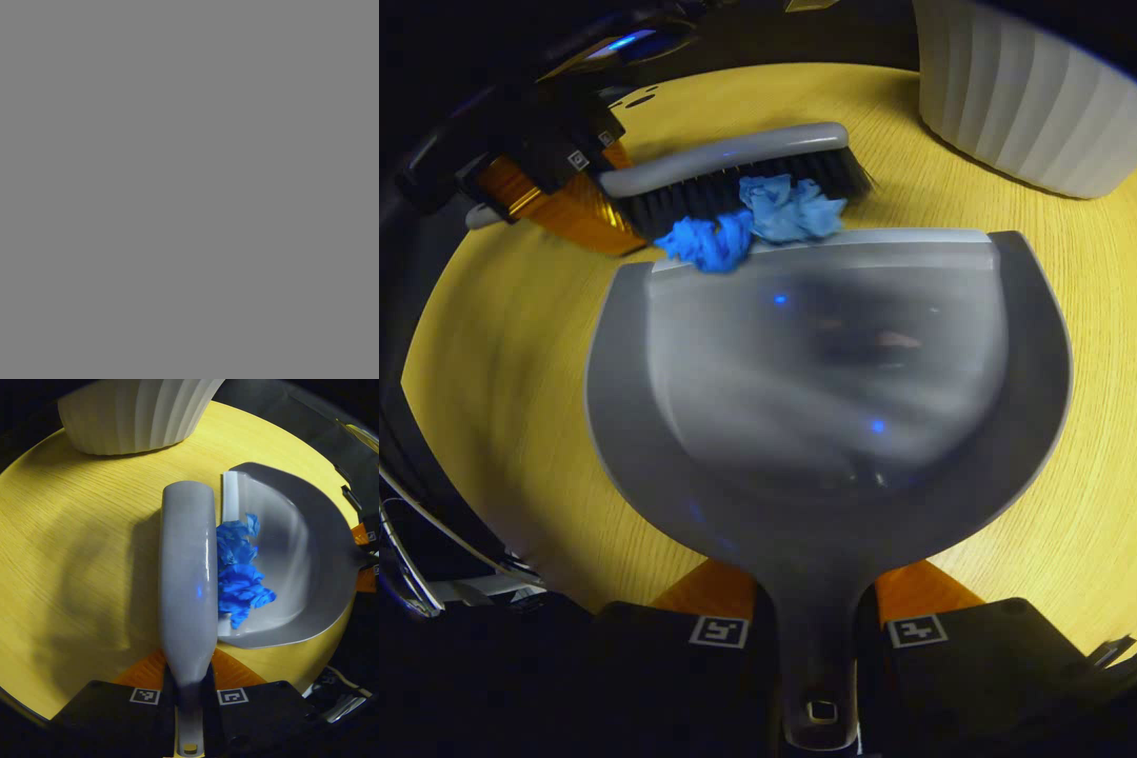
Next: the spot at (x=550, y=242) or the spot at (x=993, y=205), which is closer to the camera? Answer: the spot at (x=993, y=205)
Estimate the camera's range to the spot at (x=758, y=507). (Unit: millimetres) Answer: about 137 millimetres
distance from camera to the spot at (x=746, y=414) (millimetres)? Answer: about 156 millimetres
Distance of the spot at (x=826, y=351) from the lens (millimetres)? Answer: about 149 millimetres
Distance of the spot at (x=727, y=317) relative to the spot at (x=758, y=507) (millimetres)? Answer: about 103 millimetres
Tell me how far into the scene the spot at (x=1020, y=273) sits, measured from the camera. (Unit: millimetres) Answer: about 118 millimetres
